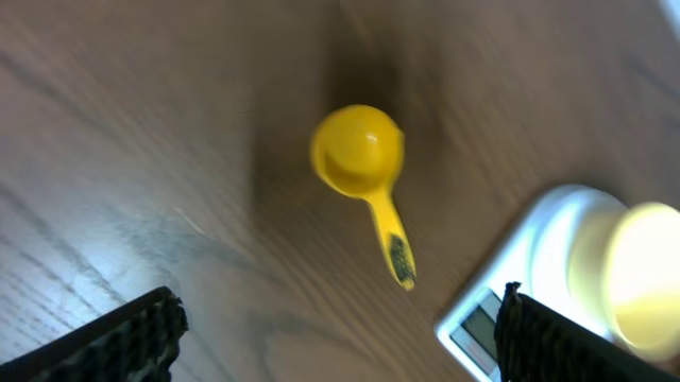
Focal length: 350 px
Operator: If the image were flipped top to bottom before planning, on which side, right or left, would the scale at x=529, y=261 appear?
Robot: right
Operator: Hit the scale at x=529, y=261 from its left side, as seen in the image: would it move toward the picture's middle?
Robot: no
